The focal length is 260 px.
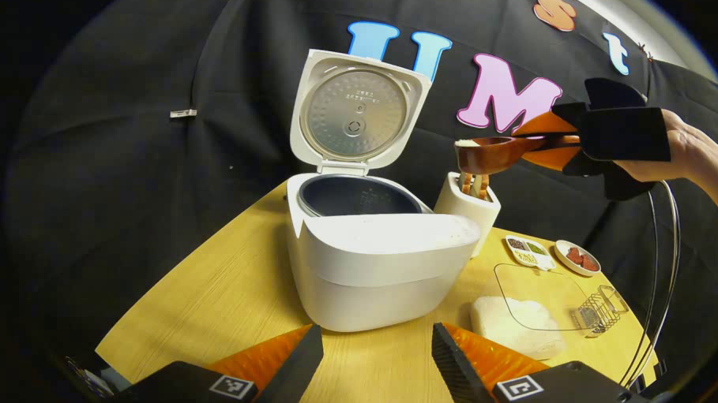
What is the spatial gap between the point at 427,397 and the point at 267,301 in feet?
0.912

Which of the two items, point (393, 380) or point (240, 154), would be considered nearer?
point (393, 380)

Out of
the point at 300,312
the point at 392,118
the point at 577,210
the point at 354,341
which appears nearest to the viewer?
the point at 354,341

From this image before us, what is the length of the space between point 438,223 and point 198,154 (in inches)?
32.79

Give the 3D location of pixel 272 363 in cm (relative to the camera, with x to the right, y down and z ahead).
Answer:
(-4.4, 8.7, 9.2)

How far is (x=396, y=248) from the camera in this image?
240mm

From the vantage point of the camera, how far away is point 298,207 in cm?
35.9

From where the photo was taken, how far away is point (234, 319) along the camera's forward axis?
0.291 meters

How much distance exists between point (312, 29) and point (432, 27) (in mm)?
380

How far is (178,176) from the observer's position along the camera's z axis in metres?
0.709

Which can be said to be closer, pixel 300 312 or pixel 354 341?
pixel 354 341

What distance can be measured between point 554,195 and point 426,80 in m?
0.735

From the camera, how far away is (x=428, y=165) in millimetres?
785

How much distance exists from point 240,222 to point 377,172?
1.500 feet

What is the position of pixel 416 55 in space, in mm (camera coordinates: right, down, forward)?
(168, -520, 650)

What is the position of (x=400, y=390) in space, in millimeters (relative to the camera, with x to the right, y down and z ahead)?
(47, 265, 226)

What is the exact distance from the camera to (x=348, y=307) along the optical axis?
0.265m

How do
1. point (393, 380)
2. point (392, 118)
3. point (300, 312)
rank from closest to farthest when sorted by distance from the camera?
1. point (393, 380)
2. point (300, 312)
3. point (392, 118)

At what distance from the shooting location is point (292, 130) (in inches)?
16.41

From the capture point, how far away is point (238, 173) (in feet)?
2.742

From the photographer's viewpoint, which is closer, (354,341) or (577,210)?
(354,341)

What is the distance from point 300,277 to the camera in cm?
29.2

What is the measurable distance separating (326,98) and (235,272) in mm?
373
